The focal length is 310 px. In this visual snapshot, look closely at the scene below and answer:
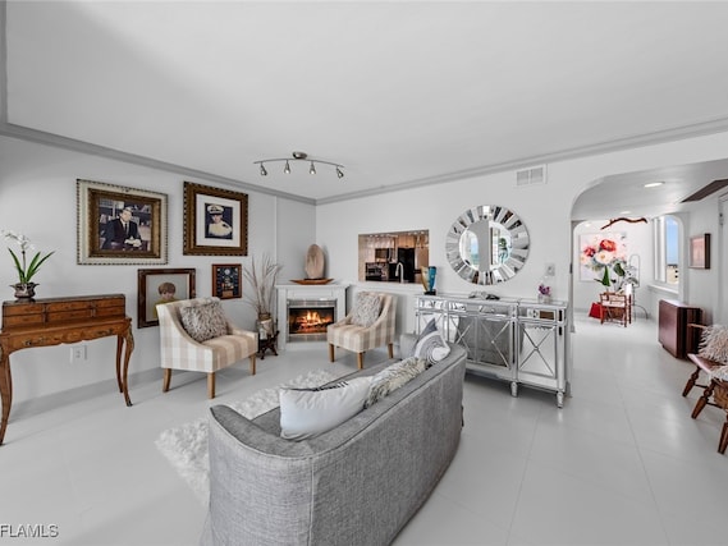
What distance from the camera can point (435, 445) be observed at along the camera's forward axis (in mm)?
1769

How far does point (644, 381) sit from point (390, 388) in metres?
3.53

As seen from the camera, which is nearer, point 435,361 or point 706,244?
point 435,361

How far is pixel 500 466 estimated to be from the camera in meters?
2.00

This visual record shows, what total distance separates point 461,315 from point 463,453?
5.00 ft

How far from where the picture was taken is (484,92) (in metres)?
2.03

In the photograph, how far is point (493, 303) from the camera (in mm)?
3155

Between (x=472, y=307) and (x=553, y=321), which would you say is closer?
(x=553, y=321)

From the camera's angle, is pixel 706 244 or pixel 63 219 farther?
pixel 706 244

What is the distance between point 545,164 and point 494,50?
193 cm

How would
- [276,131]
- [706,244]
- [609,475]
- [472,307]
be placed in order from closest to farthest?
[609,475], [276,131], [472,307], [706,244]

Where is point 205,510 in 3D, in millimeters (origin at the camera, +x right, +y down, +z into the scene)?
(-861, 1307, 1744)

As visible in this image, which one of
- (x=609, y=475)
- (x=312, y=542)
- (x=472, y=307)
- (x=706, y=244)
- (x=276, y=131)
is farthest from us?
(x=706, y=244)

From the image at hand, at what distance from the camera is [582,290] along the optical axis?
762cm

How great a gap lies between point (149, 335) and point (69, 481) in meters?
1.77

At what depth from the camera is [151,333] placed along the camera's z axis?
11.7ft

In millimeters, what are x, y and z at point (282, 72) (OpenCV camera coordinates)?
(-481, -1206, 1885)

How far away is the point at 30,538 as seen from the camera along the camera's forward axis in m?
1.61

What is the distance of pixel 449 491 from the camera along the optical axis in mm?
1796

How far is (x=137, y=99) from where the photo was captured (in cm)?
223

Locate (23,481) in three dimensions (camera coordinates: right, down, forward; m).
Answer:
(-2.06, 1.27, 1.99)

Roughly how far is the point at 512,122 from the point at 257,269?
3.67 m

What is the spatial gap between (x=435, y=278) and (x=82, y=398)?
390cm
